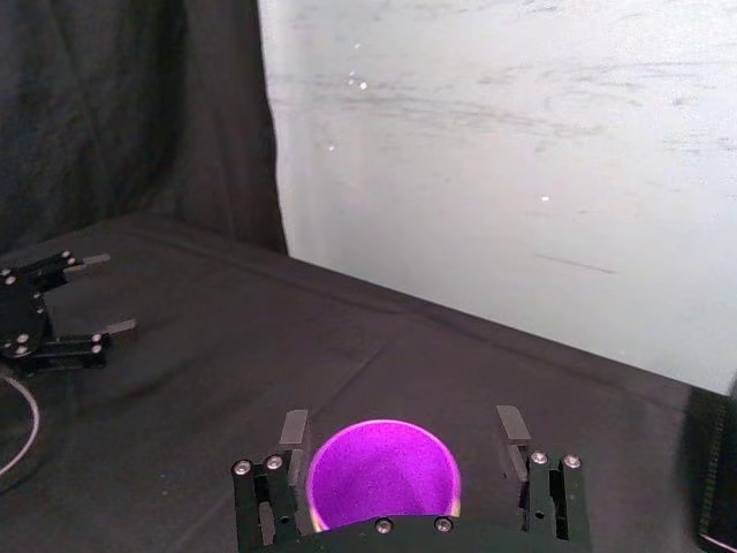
From this vantage point, how far off is the purple cup located at (385, 475), in cm? Round it. Leave out the unit.
23
how far away is point (692, 454) from the camera in this shot
[cm] Round it. Leave out the unit.
31
What's the distance from my viewpoint to point (457, 266), in cm? Round it. Leave out the unit.
79
Camera-to-point (501, 82) range, in cm? Round it. Leave out the unit.
61
How far is point (538, 346) from where the picture was taken, in cm? Round it. Leave out the unit.
42
Kindly provide the distance between point (699, 365) and the purple cup located at (385, 475). [cm] Round it. Leave out the unit.
58
I want to know how far point (699, 365) is from the camera. [cm] Round it. Leave out the unit.
61
Work out how far point (71, 402) is from the camera's viewpoint. [cm] Round it. Leave out the unit.
39
